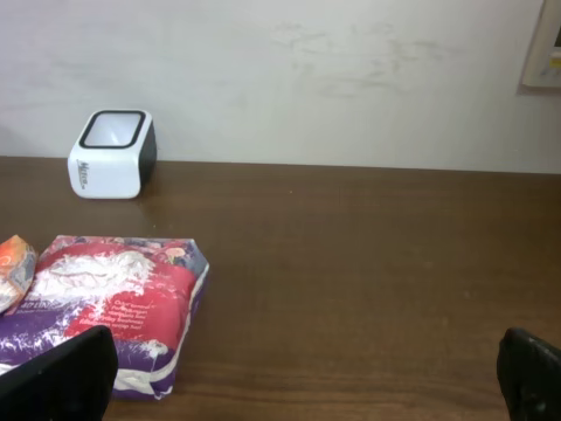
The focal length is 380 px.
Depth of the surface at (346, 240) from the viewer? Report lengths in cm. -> 44 centimeters
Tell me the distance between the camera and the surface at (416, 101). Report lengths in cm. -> 57 centimeters
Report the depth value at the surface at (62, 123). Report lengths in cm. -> 62 centimeters
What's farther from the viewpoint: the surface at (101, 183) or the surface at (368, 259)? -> The surface at (101, 183)
